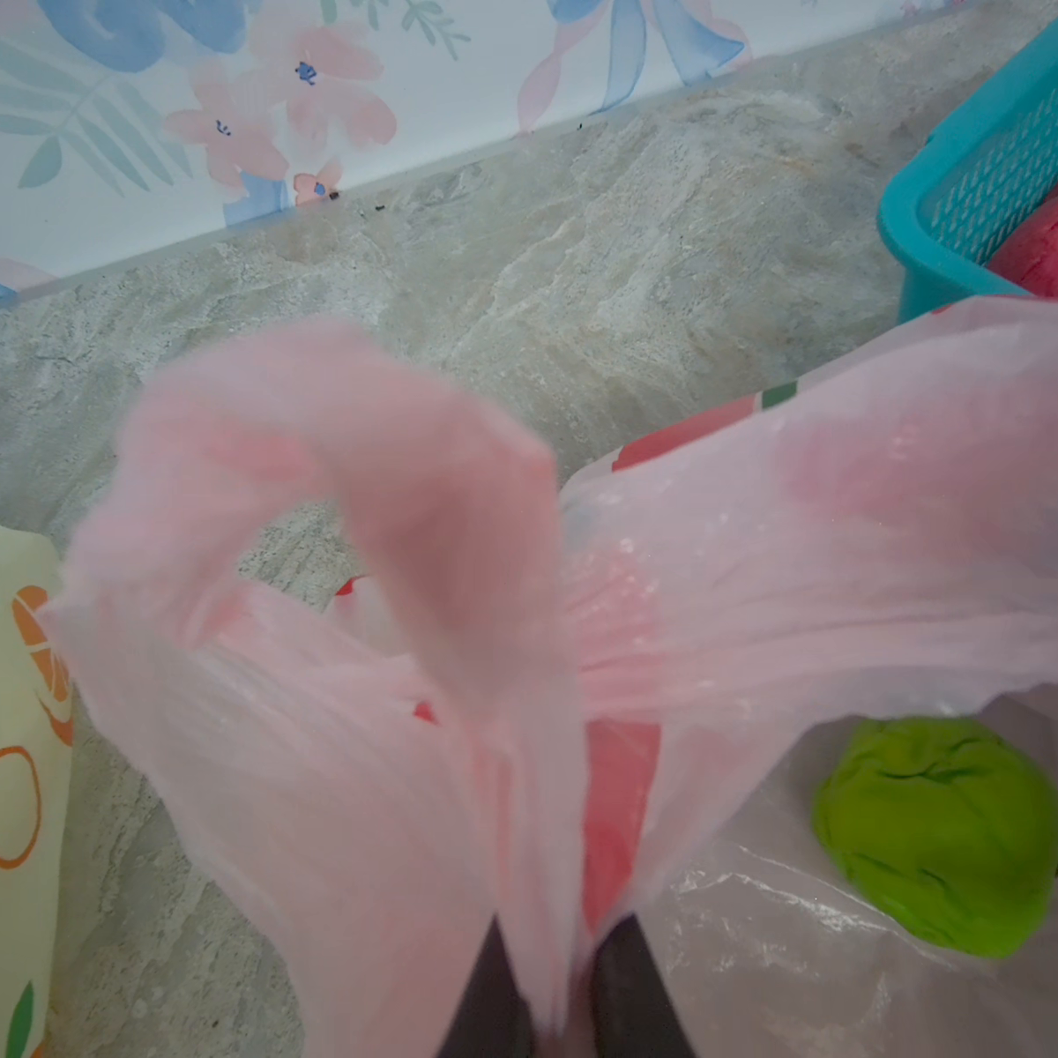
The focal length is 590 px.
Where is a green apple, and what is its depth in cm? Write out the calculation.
Pixel: (939, 813)
Endpoints: (885, 911), (1010, 746)
Span in pixels = sqrt((1010 - 885)^2 + (911 - 746)^2) = 207 px
Actual span: about 6.4 cm
Depth = focal length * actual span / span in pixels = 590 * 6.4 / 207 = 18.2 cm
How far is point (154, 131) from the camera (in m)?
0.383
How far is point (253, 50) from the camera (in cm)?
36.8
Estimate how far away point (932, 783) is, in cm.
18.8
